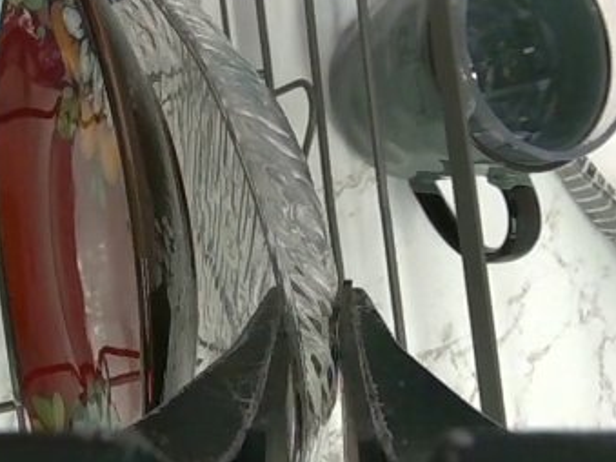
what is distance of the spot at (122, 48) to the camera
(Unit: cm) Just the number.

14.0

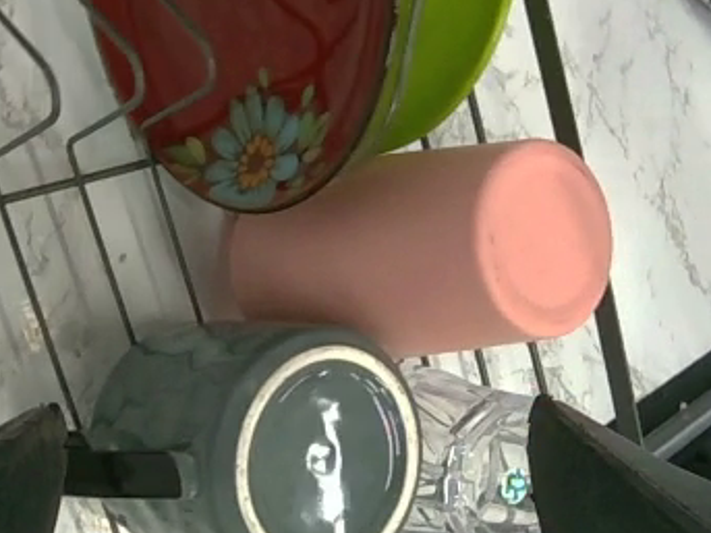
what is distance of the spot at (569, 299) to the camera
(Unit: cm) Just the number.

25.1

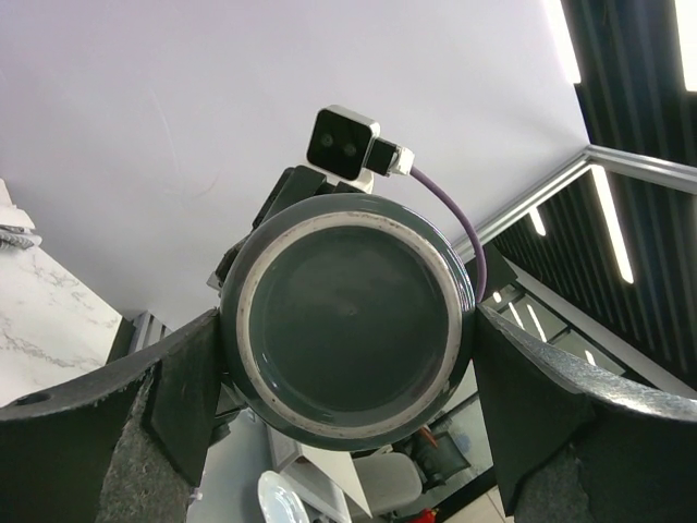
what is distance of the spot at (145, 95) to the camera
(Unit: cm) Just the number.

64.5

